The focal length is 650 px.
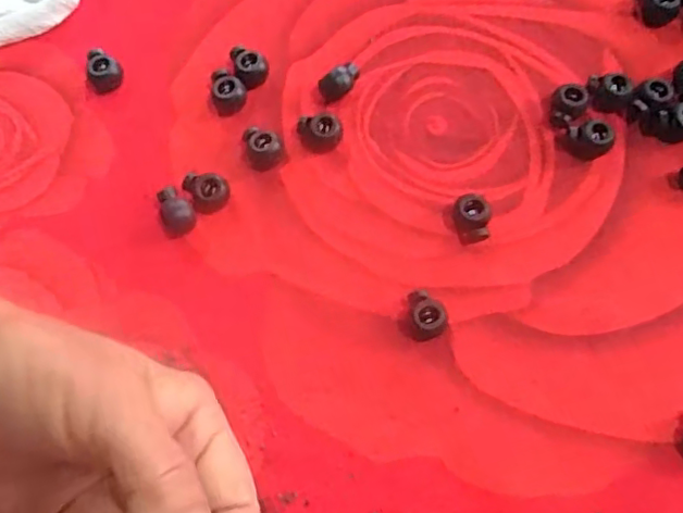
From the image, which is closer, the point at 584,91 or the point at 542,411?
the point at 542,411

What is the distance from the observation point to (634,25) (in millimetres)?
298

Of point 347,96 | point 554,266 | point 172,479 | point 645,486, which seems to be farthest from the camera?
point 347,96

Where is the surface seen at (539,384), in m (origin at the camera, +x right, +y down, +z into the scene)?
(0.075, 0.048, 0.244)

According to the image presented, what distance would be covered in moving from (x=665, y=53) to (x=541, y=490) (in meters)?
0.200

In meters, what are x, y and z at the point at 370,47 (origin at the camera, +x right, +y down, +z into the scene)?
(0.013, -0.097, 0.301)

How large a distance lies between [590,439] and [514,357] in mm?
39

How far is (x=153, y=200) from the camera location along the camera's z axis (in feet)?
0.923

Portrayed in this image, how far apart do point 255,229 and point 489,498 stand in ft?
0.458

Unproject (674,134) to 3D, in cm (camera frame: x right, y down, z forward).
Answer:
(14.1, -5.2, 27.5)

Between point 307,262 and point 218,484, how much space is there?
0.098 m

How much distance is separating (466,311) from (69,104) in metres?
0.200

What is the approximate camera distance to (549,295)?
25.9 centimetres

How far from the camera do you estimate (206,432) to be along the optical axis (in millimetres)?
208

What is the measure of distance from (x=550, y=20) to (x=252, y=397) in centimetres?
21.5

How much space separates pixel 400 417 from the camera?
246mm

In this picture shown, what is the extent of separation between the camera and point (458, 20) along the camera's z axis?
0.993ft

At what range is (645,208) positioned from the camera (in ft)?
0.888

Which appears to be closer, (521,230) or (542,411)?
(542,411)

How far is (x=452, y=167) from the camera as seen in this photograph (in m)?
0.280

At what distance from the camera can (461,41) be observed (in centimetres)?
30.0

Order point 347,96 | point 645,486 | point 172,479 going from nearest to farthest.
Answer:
point 172,479 < point 645,486 < point 347,96

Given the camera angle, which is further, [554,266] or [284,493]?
[554,266]
